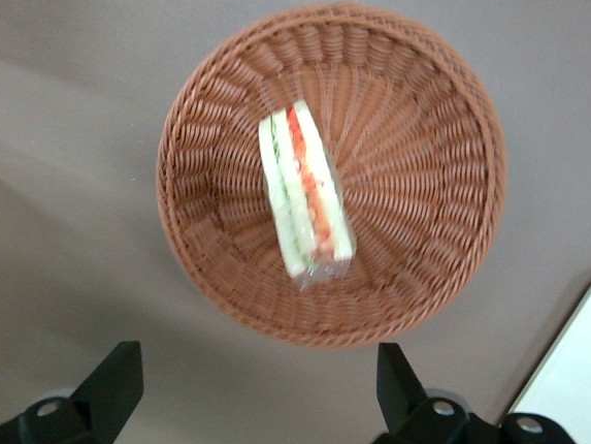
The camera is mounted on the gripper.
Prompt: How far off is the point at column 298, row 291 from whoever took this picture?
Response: Roughly 40 cm

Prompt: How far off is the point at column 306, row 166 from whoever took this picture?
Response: Roughly 30 cm

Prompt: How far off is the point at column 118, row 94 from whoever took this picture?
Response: Roughly 38 cm

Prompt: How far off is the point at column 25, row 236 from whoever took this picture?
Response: Roughly 42 cm

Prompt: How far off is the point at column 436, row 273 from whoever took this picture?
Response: Roughly 36 cm

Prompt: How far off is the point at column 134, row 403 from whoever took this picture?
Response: Roughly 14 cm

